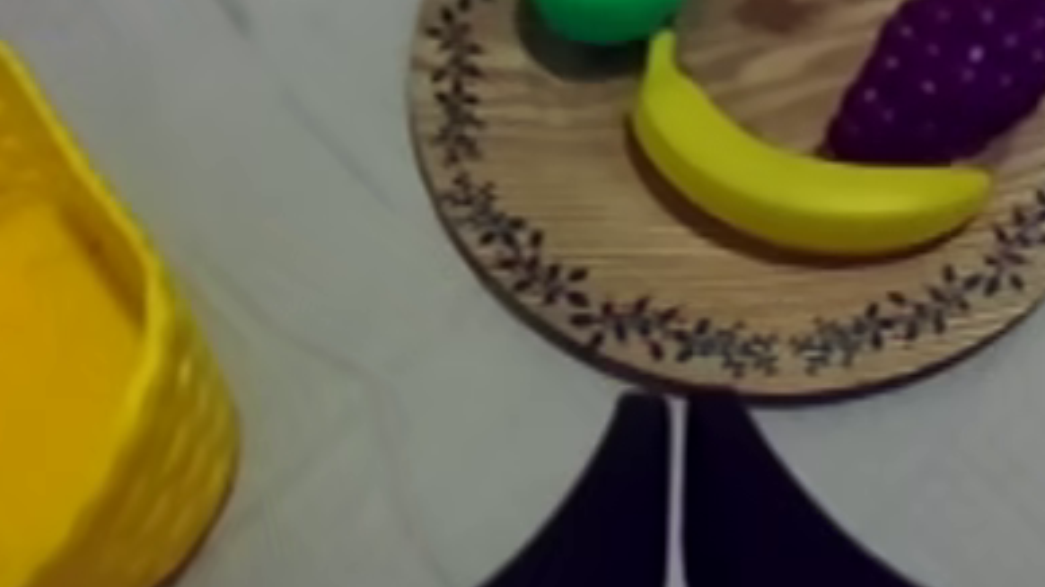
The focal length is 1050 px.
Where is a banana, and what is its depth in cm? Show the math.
Position in the image: (822, 205)
Edge pixels: (635, 101), (941, 236)
Span in the image = √((941 − 635)² + (236 − 101)²) = 334 px
True span ≈ 13.3 cm
Depth = focal length × true span ÷ span in the image = 1050 × 13.3 ÷ 334 = 41.8 cm
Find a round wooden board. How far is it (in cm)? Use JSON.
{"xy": [690, 308], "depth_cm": 40.8}
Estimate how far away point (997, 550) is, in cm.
36.8
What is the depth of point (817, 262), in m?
0.41
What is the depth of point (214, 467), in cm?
37.1
